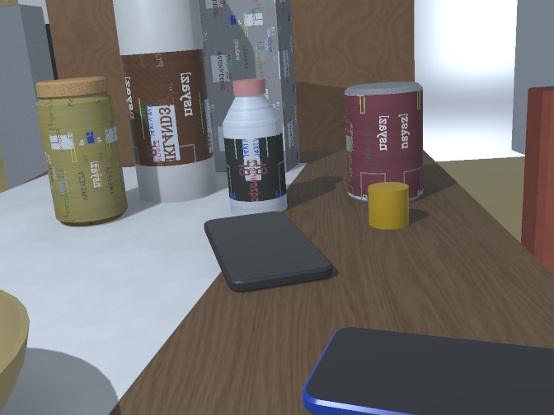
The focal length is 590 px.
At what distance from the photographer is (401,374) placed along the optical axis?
0.274 m

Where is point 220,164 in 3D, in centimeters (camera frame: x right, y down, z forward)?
(-7.2, -5.5, 75.8)

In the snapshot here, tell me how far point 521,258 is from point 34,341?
32.5 cm

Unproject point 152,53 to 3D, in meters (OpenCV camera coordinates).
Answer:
(-0.124, -0.154, 0.588)

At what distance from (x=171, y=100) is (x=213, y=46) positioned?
146 millimetres

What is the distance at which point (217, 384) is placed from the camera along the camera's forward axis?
290 millimetres

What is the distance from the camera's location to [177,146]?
24.22 inches

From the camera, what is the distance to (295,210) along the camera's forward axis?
22.54 inches

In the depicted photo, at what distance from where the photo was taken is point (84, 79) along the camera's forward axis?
53.7 centimetres

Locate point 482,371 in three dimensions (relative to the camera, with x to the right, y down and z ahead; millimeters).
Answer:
(93, 75, 271)

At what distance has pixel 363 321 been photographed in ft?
1.126

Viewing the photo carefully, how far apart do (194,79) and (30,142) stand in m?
1.712

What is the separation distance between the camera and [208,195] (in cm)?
64.8

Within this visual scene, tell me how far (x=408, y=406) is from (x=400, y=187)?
0.274 metres

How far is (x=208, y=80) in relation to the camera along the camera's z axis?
730mm

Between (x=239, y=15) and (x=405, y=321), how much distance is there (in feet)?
1.553

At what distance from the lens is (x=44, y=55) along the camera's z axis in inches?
85.24

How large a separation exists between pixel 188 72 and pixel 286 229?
0.218 meters
